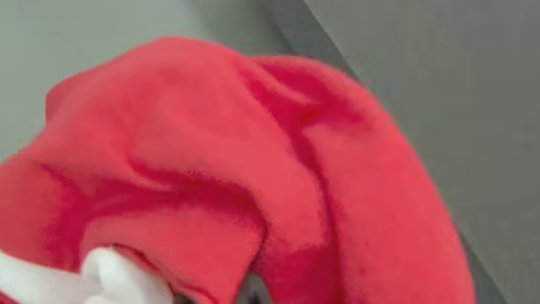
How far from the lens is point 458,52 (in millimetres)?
385

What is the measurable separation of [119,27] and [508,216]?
424mm

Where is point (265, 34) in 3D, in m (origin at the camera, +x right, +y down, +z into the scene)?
(-0.006, -0.139, 0.635)

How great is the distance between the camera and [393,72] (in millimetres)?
428

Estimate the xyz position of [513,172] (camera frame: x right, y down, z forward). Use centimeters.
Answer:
(17.3, 1.6, 37.5)

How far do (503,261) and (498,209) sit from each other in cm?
4.4

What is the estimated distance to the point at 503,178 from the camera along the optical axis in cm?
38.0

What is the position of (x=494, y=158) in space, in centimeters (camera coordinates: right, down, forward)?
(16.2, 0.6, 38.3)

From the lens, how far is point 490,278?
0.41 m

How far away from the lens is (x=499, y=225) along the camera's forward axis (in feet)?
1.29

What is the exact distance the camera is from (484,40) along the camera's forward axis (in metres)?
0.37

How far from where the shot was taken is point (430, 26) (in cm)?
39.5

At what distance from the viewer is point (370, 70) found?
444 millimetres

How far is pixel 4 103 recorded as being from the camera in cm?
45.4
